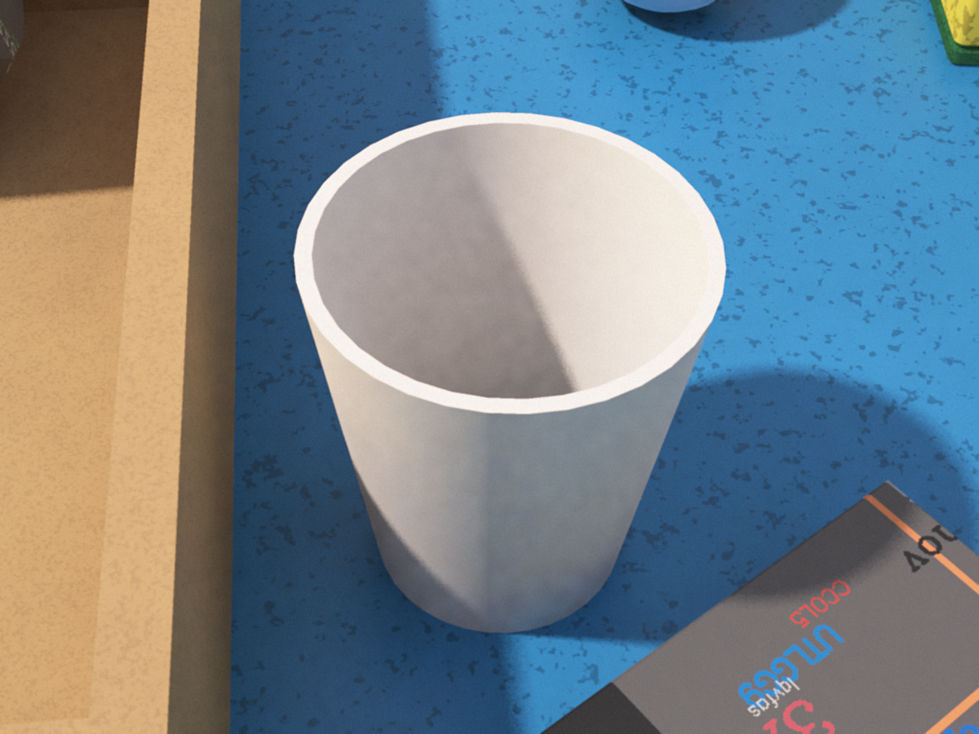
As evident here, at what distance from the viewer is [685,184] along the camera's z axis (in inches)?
10.88

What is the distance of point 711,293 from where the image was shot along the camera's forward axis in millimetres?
258

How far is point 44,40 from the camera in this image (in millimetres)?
436

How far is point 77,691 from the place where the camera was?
0.295 m

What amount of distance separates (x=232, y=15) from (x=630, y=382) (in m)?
0.222

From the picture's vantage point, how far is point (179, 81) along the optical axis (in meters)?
0.309

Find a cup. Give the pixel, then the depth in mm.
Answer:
(506, 311), 317 mm

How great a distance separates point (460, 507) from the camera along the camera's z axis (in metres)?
0.267

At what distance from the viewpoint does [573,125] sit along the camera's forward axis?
0.942 ft

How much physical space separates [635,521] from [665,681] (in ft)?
0.192

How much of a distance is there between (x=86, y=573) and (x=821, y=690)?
152 millimetres

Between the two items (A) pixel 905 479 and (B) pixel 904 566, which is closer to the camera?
(B) pixel 904 566

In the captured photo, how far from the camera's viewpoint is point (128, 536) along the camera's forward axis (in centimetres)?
23.3

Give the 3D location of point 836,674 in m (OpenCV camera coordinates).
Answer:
(0.064, 0.057, 0.277)

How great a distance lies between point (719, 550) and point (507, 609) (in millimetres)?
53

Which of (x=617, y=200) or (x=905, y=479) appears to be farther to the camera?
(x=905, y=479)

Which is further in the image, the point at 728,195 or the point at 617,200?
the point at 728,195

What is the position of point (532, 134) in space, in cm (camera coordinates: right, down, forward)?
(0.8, -4.5, 28.9)
